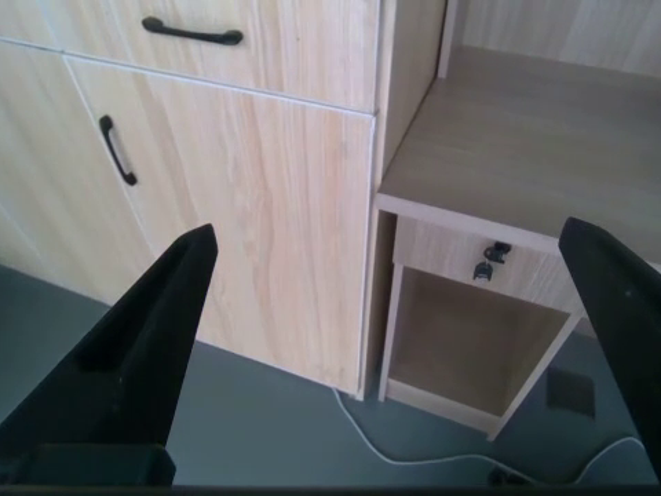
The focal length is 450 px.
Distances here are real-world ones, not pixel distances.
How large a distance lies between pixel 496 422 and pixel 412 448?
21.1cm

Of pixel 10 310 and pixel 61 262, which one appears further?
pixel 10 310

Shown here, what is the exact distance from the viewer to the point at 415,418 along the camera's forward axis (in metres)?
1.107

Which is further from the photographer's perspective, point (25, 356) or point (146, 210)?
point (25, 356)

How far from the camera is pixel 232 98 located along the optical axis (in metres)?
0.583

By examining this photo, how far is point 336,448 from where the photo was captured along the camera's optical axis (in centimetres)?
107.6

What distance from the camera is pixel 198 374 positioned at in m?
1.217

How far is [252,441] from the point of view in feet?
3.605

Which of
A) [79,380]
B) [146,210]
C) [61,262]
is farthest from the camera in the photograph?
[61,262]

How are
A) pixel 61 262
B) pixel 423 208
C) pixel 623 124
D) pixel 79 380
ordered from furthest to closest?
pixel 61 262 → pixel 623 124 → pixel 423 208 → pixel 79 380

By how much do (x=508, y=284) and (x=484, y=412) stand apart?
48.4 centimetres

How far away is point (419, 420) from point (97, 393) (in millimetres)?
1135

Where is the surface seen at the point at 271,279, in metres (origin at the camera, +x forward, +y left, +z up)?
(0.854, 0.108, -0.060)

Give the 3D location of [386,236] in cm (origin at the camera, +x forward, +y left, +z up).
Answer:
(70.9, -8.9, 1.7)

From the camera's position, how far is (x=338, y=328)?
886 mm

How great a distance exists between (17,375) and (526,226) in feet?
4.575

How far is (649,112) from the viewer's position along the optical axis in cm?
69.6

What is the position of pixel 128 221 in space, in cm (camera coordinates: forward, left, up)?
(92.7, 40.8, 5.3)

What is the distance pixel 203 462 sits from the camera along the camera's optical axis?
1.068m

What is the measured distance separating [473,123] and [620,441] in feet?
2.870

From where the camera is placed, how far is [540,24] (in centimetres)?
78.0

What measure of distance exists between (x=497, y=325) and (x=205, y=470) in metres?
0.788

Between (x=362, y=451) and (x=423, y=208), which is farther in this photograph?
(x=362, y=451)
